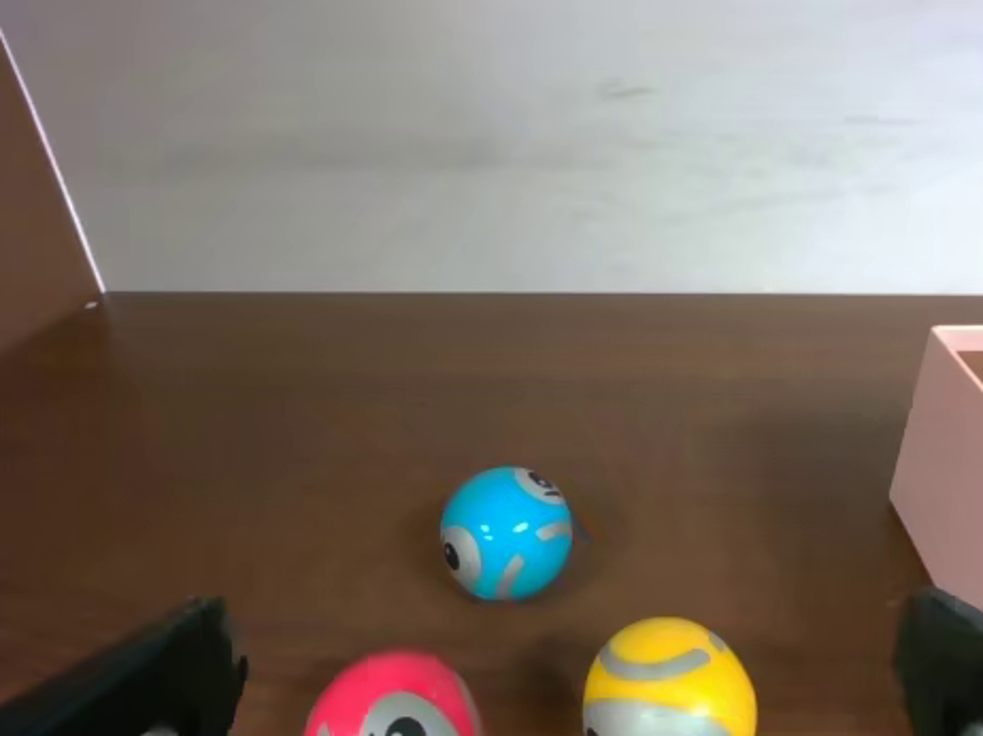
Work out where to send the fingers, relative to themselves, to reach the red ball at (394, 711).
a) left 2.1 inches / up 4.3 inches / forward 2.9 inches
b) left 2.1 inches / down 4.3 inches / forward 2.9 inches
c) right 2.1 inches / up 4.3 inches / forward 2.9 inches
d) right 2.1 inches / down 4.3 inches / forward 2.9 inches
=> b
Which one is closer to the fingertips here, the blue ball at (509, 520) or the yellow ball at (669, 700)?
a) the blue ball
b) the yellow ball
=> b
